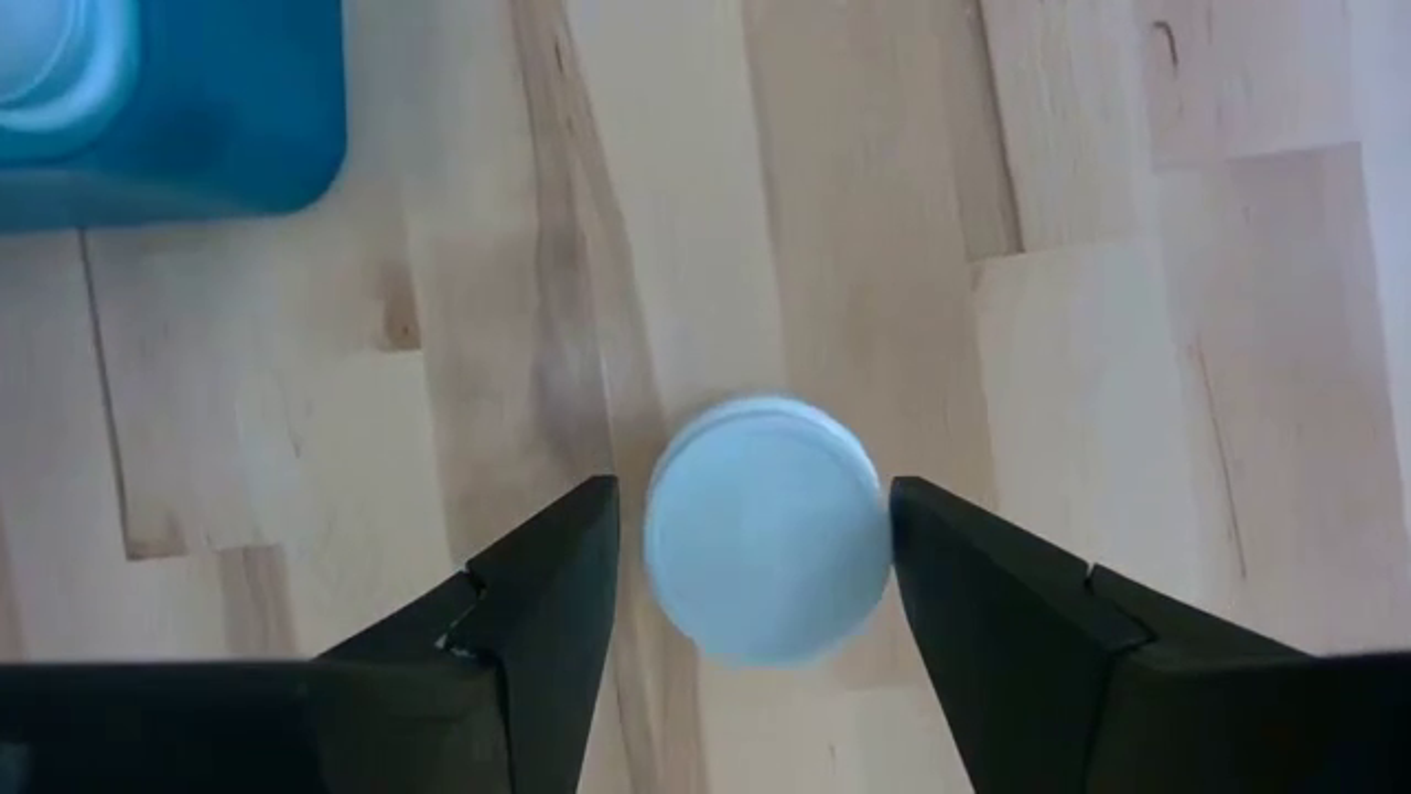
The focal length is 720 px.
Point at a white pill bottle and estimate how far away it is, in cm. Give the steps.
Position in the image: (766, 556)
Edges: (644, 530), (889, 530)
Size in the image = 889 − 644 = 245 px
True size ≈ 3.5 cm
Depth = focal length × true size ÷ size in the image = 720 × 3.5 ÷ 245 = 10.3 cm
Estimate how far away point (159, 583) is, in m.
0.185
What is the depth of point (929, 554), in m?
0.092
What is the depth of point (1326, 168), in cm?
15.9
